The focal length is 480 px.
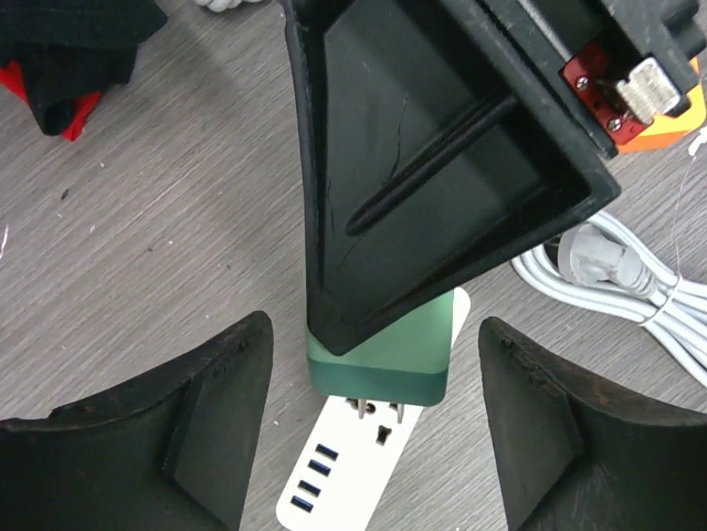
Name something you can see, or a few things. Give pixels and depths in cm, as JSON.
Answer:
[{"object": "strip", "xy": [350, 470], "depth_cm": 25.6}, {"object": "plug", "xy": [401, 352], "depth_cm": 12.4}]

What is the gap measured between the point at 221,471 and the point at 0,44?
1.055 ft

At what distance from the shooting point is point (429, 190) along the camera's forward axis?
0.096 m

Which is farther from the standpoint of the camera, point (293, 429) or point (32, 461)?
point (293, 429)

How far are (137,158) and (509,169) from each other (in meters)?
0.287

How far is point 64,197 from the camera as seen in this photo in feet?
1.051

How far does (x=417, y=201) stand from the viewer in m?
0.098

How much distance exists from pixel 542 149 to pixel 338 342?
0.067 m

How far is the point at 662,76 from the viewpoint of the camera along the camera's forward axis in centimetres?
6.9

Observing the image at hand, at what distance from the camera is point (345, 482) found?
0.256 metres

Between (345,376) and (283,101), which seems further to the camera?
(283,101)

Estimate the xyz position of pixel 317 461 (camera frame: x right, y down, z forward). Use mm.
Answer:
(-19, 106, 258)

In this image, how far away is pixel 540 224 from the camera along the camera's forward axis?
86mm

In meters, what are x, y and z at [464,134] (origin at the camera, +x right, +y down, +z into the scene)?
(0.021, -0.025, 0.089)

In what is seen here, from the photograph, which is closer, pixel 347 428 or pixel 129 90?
pixel 347 428

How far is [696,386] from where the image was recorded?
26.4cm

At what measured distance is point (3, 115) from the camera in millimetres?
329

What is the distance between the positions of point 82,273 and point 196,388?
26.8cm
